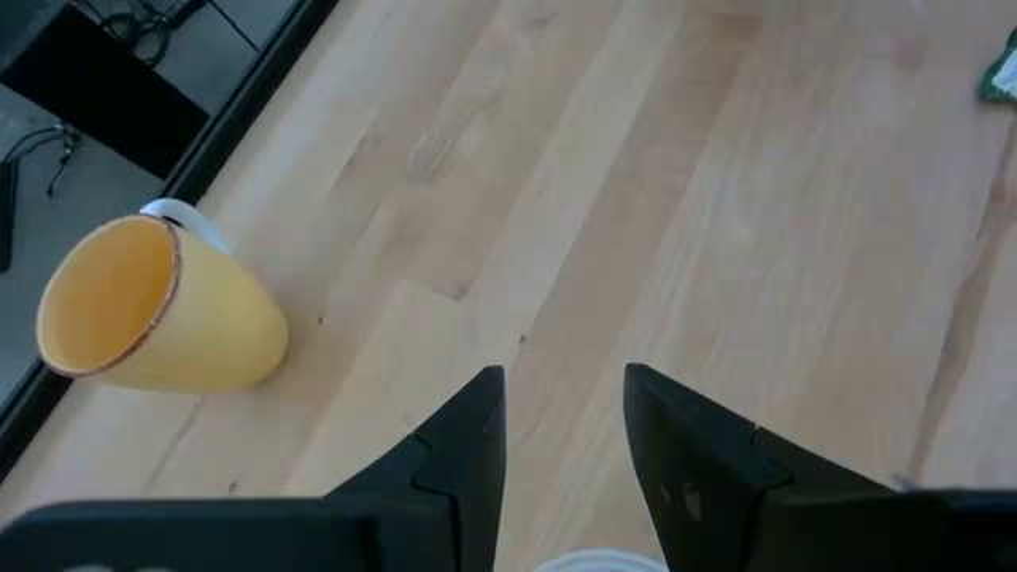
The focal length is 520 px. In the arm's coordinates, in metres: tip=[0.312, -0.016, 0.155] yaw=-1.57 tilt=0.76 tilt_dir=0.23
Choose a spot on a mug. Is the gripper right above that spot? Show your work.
Mug: pixel (161, 320)
Going straight down, the gripper lands at: (603, 449)
Offset right in the image ≈ -0.194 m
Offset up in the image ≈ 0.053 m
Image right, in the arm's axes = (cos(yaw), sin(yaw)) = (cos(-1.57), sin(-1.57)) = (0.001, -1.000)
Image up, in the arm's axes = (-sin(yaw), cos(yaw)) = (1.000, 0.001)
Move = offset right × image right + offset up × image up = -0.194 × (0.001, -1.000) + 0.053 × (1.000, 0.001) = (0.053, 0.194) m
Target = tip + move = (0.312, -0.016) + (0.053, 0.194) = (0.365, 0.178) m
Distance to move = √(0.053² + 0.194²) = 0.201 m
Lined up (within 0.02 m)? 0.201 ≥ 0.02, so no
